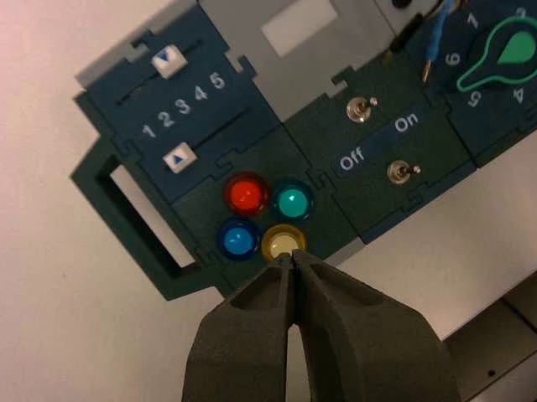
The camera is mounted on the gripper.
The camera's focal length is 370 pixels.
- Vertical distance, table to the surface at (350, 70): 8.5 centimeters
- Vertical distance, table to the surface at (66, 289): 0.0 centimeters
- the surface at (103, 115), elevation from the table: 8.6 centimeters
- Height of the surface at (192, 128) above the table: 8.6 centimeters
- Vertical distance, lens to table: 34.6 centimeters
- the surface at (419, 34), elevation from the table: 8.6 centimeters
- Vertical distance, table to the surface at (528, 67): 10.5 centimeters
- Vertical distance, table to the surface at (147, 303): 0.0 centimeters
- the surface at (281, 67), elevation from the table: 8.5 centimeters
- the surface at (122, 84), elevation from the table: 8.7 centimeters
